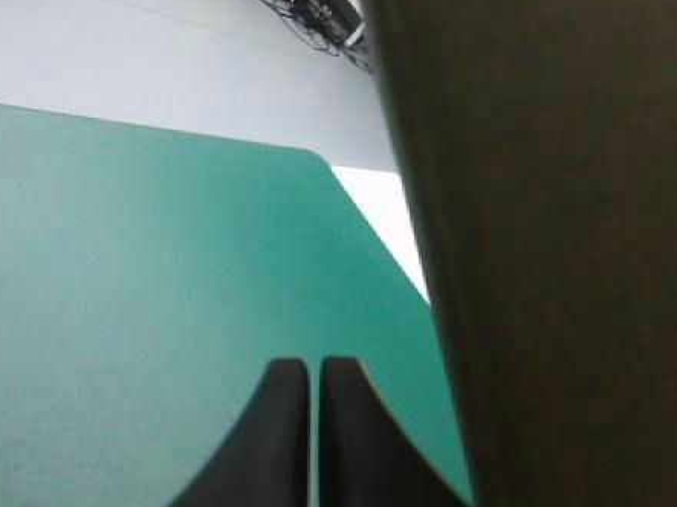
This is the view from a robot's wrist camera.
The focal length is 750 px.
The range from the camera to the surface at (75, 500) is 0.45 m.
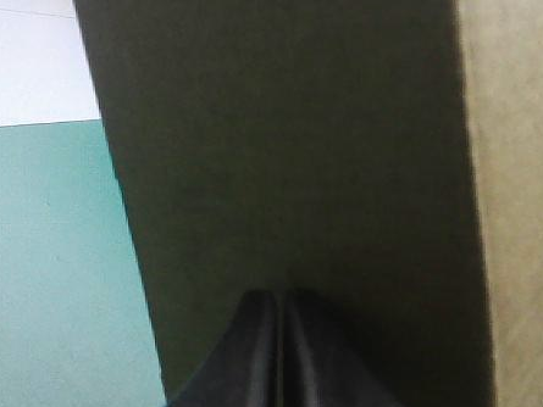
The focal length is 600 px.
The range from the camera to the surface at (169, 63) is 0.12 m.
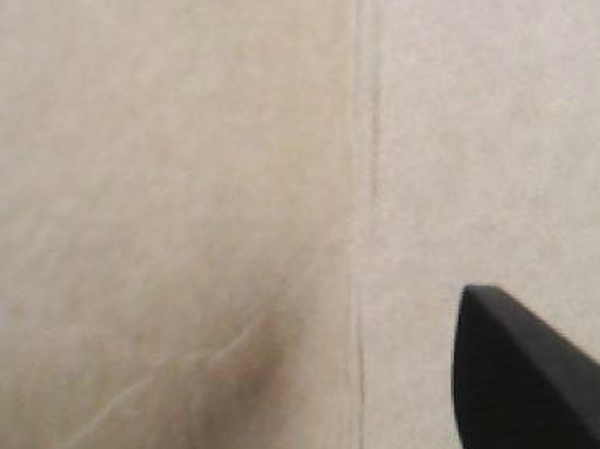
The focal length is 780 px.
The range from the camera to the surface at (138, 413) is 0.15 m.
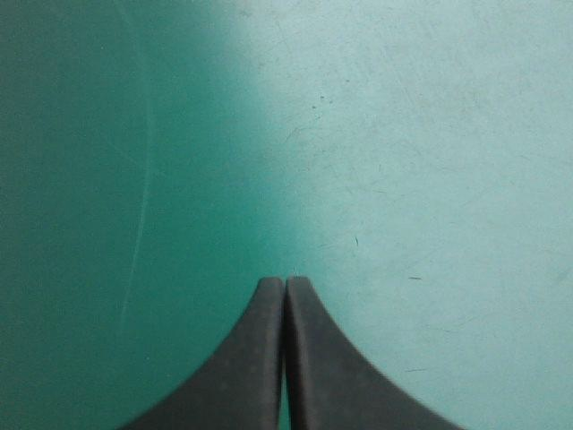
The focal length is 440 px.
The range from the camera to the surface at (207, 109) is 0.43 m.
